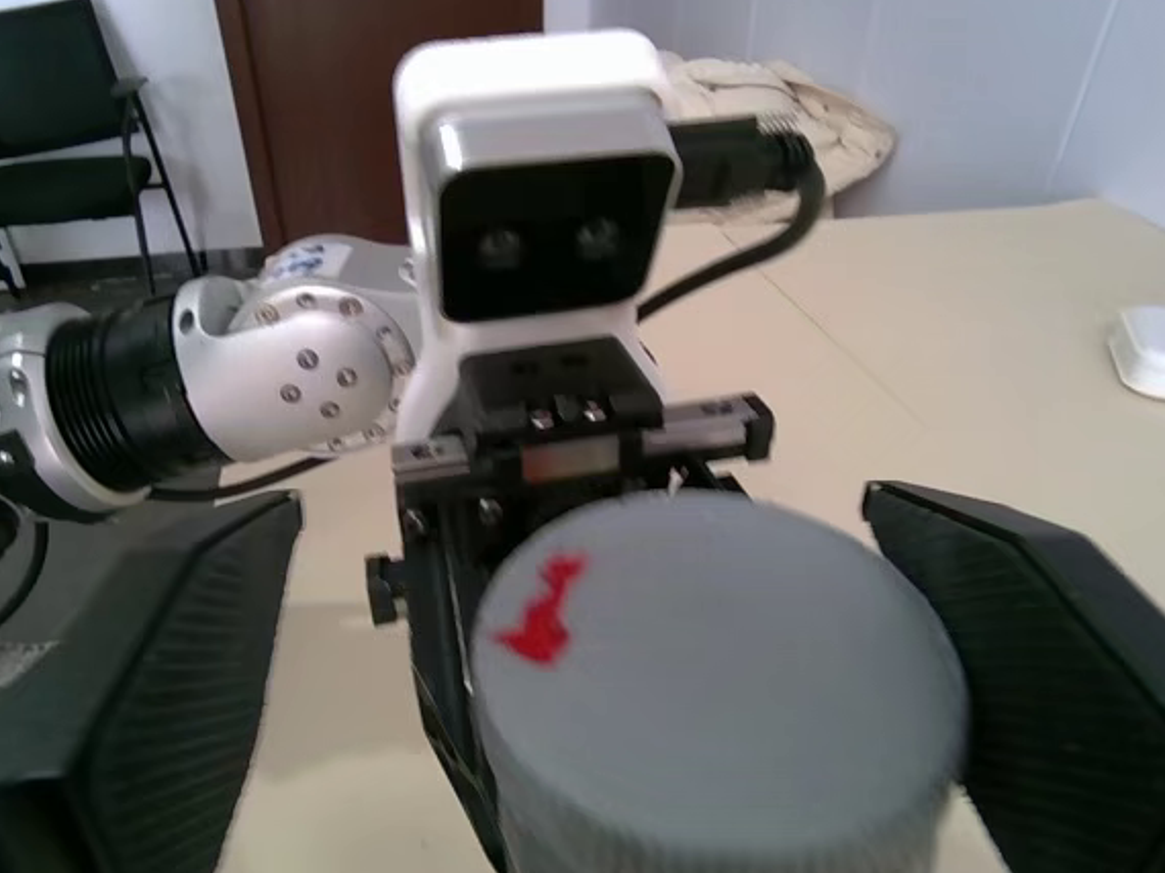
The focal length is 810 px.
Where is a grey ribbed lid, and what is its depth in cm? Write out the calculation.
Pixel: (742, 718)
Endpoints: (477, 695), (965, 695)
Size in the image = 965 - 477 = 488 px
Actual size ≈ 4.6 cm
Depth = focal length · actual size / size in the image = 810 · 4.6 / 488 = 7.6 cm
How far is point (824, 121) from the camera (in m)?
1.11
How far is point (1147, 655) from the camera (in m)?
0.06
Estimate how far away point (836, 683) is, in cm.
7.7
